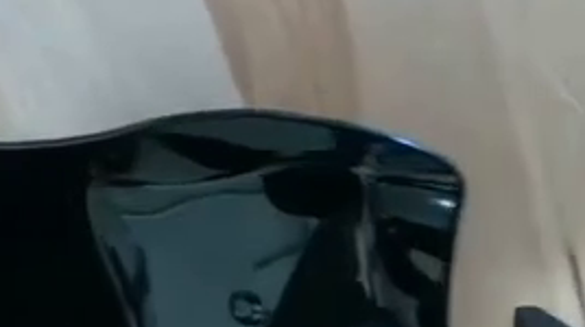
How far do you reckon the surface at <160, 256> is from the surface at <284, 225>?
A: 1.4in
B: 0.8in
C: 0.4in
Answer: B
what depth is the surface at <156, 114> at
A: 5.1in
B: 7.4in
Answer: A
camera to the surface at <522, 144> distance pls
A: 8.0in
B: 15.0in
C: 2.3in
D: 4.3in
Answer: D
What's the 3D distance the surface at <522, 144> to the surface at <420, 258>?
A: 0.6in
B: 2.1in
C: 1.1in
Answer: C
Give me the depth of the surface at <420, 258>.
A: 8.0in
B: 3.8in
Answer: B
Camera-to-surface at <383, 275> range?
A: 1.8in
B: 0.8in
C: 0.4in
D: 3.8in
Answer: D
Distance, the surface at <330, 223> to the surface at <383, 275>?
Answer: 0.4in
